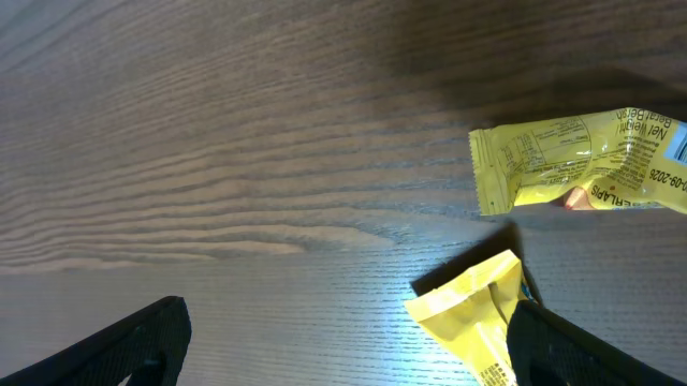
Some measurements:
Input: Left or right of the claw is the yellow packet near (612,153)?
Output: For the yellow packet near (612,153), it's right.
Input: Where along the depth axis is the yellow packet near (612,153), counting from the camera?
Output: 0.142 m.
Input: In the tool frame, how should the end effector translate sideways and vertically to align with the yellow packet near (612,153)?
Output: It's 0.110 m to the right and 0.024 m up in the gripper's frame.
